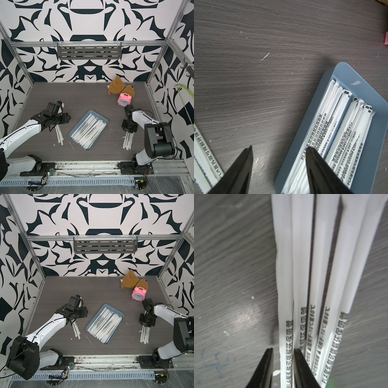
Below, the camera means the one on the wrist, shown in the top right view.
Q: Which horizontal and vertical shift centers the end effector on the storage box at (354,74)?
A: 157 millimeters to the right and 23 millimeters up in the gripper's own frame.
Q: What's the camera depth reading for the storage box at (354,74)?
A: Close to 220 millimeters.
